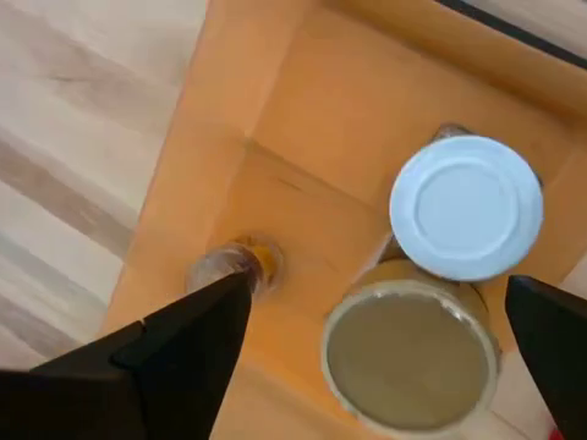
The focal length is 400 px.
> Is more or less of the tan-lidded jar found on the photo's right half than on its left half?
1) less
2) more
2
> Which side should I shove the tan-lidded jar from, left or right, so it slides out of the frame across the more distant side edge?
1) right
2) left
1
